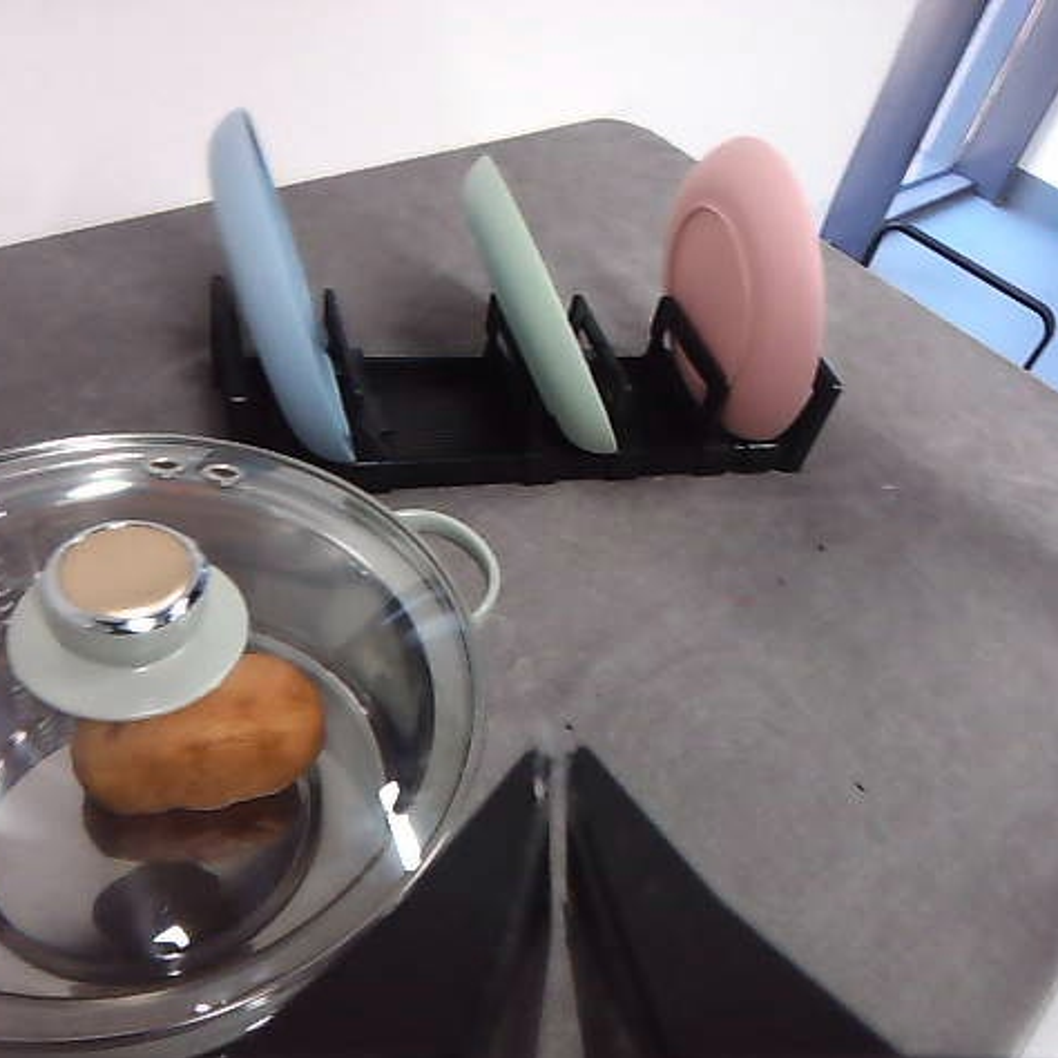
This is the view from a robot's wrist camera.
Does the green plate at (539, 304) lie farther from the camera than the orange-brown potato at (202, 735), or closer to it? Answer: farther
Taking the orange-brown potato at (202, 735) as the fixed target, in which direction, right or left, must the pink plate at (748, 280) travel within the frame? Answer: left
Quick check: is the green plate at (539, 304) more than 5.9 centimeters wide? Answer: No
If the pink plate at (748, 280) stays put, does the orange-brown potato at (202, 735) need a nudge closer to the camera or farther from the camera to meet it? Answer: farther
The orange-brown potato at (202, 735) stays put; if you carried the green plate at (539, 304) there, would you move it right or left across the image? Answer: left
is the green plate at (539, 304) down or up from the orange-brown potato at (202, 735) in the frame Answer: up
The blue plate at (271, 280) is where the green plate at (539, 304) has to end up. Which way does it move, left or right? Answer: left
